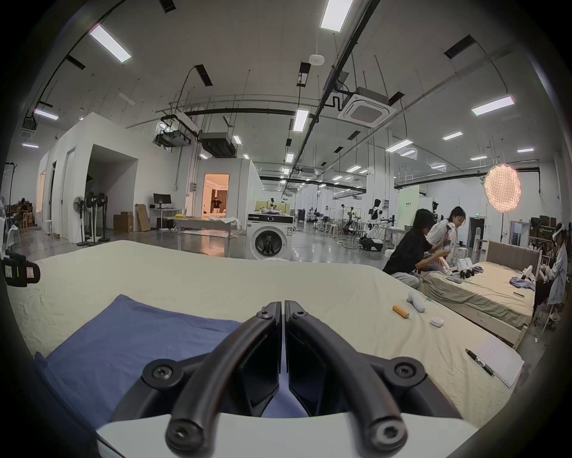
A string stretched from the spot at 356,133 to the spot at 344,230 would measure 4.83 meters.
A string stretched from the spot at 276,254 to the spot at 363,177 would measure 8.05 meters.
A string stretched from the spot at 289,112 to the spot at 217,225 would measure 3.85 meters.
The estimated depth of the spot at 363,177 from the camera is 8.23 meters.
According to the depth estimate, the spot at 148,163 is 4.15 meters from the camera.
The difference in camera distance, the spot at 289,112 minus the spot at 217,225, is 2.01 meters.
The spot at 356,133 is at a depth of 6.99 meters.
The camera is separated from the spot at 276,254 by 2.17 meters.
